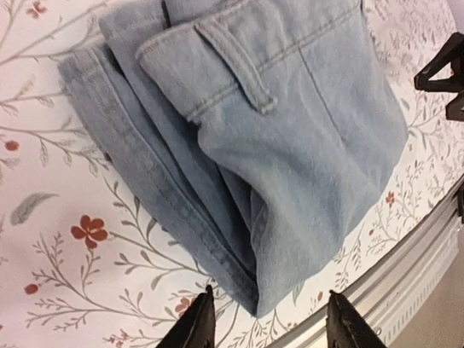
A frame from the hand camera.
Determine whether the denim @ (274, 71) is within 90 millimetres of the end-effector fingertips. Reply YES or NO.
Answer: NO
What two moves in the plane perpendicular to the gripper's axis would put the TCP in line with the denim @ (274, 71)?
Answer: right: 1 millimetre, then up: 64 millimetres
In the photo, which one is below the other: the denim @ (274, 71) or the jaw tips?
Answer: the jaw tips
